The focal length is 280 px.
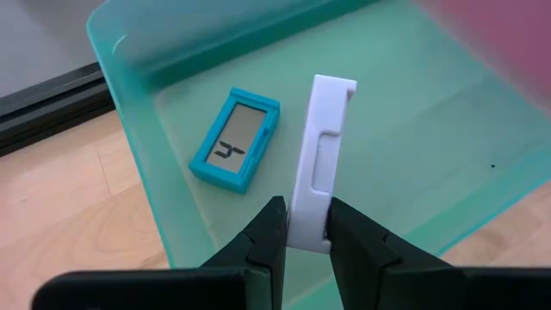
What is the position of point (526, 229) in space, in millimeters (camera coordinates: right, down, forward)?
(142, 41, 158)

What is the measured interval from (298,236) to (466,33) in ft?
0.754

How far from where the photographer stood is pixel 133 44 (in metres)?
0.175

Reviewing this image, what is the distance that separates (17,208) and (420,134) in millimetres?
264

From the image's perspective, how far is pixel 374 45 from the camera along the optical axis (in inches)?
8.70

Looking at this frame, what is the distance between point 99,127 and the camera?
0.645 feet

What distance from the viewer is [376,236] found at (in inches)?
2.83

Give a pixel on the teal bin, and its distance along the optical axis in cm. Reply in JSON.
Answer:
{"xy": [448, 137], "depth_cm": 18.5}

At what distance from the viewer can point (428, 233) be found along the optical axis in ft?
0.518

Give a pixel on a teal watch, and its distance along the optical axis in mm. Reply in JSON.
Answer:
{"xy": [234, 137], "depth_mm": 175}

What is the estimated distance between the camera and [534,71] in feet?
0.633

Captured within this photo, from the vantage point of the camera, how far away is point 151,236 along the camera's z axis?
0.534 feet

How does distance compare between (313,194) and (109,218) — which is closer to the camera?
(313,194)

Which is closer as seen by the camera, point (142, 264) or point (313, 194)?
point (313, 194)

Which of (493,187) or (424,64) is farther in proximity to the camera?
(424,64)

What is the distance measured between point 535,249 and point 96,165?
0.884 ft

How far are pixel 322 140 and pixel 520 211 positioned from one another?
14.7 cm

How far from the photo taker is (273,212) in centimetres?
9.1

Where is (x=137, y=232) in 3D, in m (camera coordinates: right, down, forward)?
(-0.083, 0.044, 0.164)

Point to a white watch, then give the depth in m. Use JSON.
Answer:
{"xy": [320, 155], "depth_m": 0.098}
